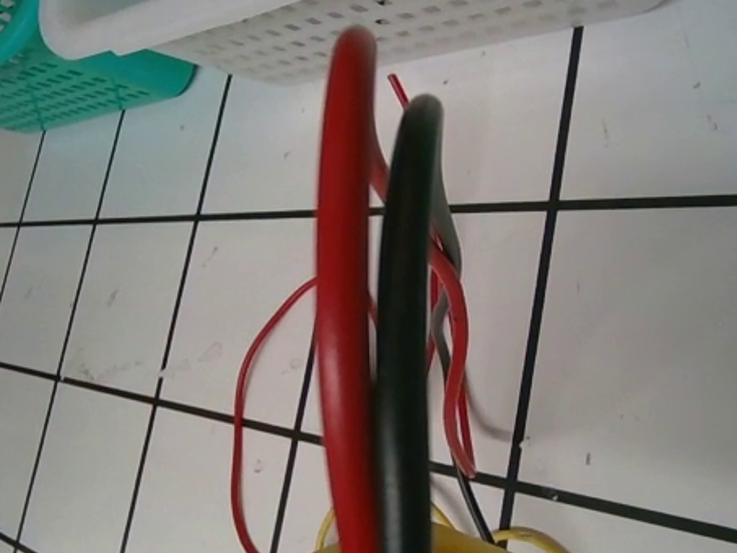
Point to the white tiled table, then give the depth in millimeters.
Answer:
[682, 332], 195 millimeters

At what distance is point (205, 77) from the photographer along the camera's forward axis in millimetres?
383

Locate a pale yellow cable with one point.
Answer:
(527, 539)

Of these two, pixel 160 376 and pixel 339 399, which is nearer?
pixel 339 399

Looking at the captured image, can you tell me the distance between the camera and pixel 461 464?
0.22m

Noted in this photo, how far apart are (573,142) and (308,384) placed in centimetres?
14.5

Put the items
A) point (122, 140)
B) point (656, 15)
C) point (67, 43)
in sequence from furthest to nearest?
1. point (122, 140)
2. point (67, 43)
3. point (656, 15)

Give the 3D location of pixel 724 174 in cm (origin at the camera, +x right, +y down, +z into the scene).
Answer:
(11.3, -3.2, 20.1)

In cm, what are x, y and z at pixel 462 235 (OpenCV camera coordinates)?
(3.7, -1.6, 25.2)

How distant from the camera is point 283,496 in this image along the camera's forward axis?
0.27 metres

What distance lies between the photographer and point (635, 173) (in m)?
0.22

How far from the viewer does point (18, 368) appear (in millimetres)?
424

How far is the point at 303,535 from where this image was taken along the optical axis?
257 mm

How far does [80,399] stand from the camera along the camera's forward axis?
0.37m

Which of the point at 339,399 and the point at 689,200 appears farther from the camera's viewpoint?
the point at 689,200

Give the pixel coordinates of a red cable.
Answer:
(342,332)

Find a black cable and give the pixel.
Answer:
(409, 332)

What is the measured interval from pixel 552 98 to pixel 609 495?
145mm

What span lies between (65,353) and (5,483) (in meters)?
0.09

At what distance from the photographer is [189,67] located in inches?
15.07

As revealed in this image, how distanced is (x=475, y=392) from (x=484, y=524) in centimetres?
4.6
